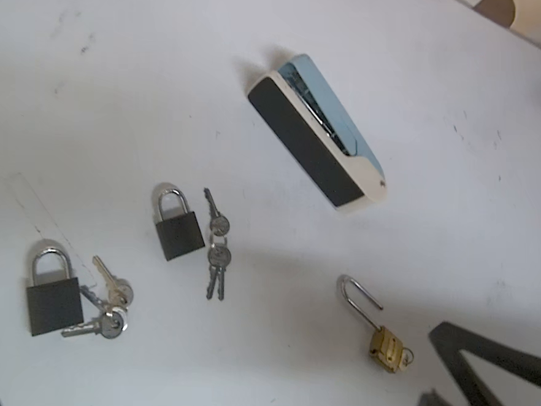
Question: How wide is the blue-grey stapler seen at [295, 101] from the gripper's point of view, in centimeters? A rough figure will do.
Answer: Roughly 6 centimeters.

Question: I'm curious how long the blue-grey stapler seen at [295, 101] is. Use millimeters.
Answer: close to 140 millimeters

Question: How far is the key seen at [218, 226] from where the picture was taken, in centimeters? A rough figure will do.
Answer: Approximately 34 centimeters.

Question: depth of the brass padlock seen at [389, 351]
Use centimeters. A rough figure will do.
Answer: 37 centimeters or so.

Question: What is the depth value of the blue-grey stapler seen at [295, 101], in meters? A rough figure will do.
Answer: Roughly 0.36 meters.

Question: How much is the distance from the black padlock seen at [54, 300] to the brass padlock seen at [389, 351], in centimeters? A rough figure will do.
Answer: approx 29 centimeters

